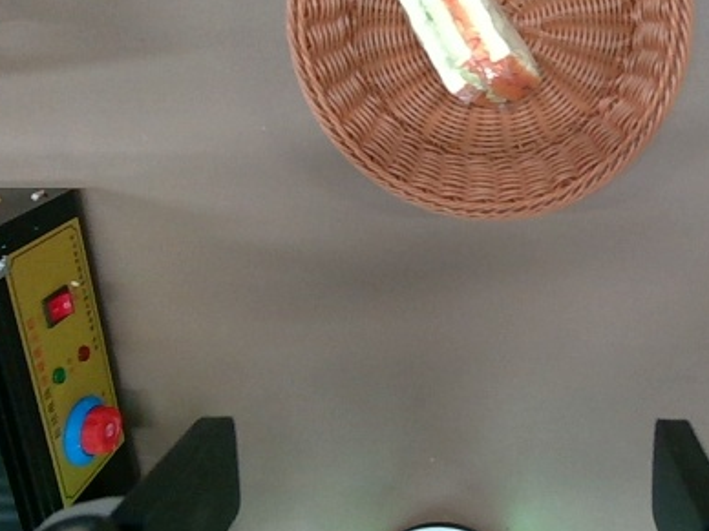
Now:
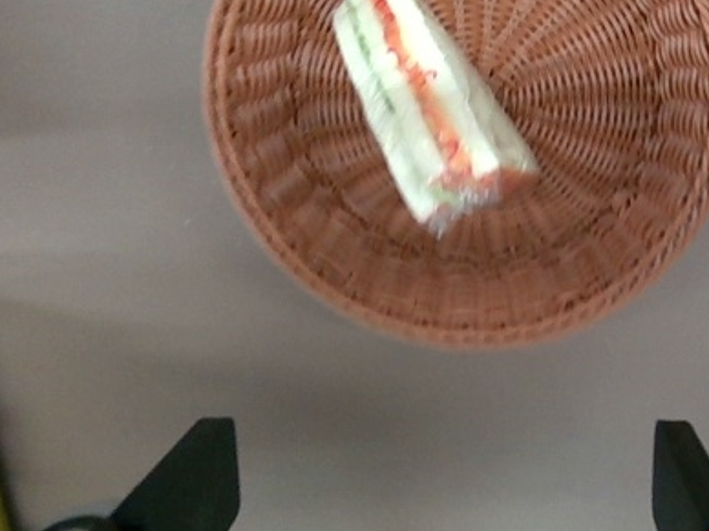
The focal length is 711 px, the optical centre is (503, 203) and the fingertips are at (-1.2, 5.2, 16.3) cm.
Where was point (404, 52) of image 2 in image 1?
out of view
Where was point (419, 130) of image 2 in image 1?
[451, 31]
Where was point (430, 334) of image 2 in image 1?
[456, 207]
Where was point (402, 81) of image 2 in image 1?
out of view
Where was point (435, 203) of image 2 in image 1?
[463, 82]
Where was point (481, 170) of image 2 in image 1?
[497, 56]
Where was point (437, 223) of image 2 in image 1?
[462, 119]
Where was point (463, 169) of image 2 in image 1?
[484, 55]
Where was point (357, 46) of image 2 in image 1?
out of view
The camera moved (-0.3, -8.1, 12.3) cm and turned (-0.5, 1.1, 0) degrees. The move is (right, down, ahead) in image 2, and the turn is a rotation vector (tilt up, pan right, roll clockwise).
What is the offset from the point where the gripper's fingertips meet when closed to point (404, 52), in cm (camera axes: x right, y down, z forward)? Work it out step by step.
In image 1: out of view, so can't triangulate
Estimated depth ≈ 35.4 cm
Right of the camera = (x − centre x) × depth / focal length = (404 − 503) × 35.4 / 711 = -4.9 cm
Down from the camera = (y − centre y) × depth / focal length = (52 − 203) × 35.4 / 711 = -7.5 cm
From the fingertips = (right, down, depth) − fingertips = (-4.9, -7.5, 35.4) − (-1.2, 5.2, 16.3) = (-3.7, -12.7, 19.1) cm
Between the fingers? no
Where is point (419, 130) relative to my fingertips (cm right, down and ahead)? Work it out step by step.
In image 1: (451, 31)
Lens distortion: small
With the camera's turn undone = (451, 31) rotated by (0.5, -1.1, 0) degrees = (437, 24)
Disparity in y = 24 − 130 = -106 px
Pixels from centre = 24 − 203 = -179 px
Depth = (focal length × move down − pixels from centre × move ahead) / disparity = (711 × (-8.1) − (-179) × 12.3) / (-106) = (-5759.1 − (-2201.7)) / (-106) = -3557.4 / (-106) = 33.6 cm
Right of the camera = (x − centre x) × depth / focal length = (419 − 503) × 33.6 / 711 = -4.0 cm
Down from the camera = (y − centre y) × depth / focal length = (130 − 203) × 33.6 / 711 = -3.4 cm
From the fingertips = (right, down, depth) − fingertips = (-4.0, -3.4, 33.6) − (-1.2, 5.2, 16.3) = (-2.8, -8.6, 17.3) cm
Between the fingers? no
